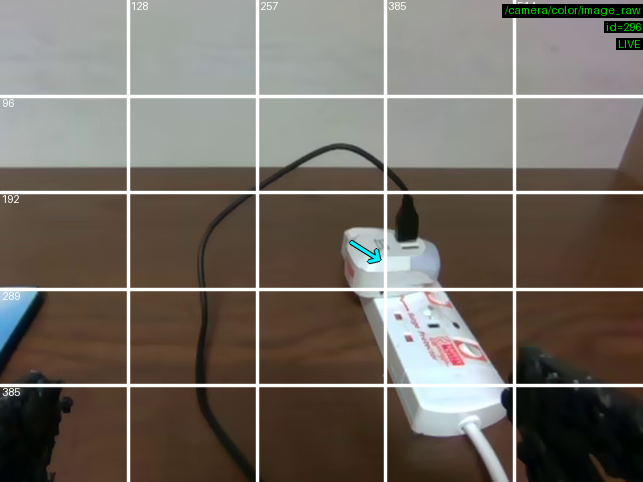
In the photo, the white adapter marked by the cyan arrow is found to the right of the gripper.
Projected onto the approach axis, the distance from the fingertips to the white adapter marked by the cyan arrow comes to 22.4 cm.
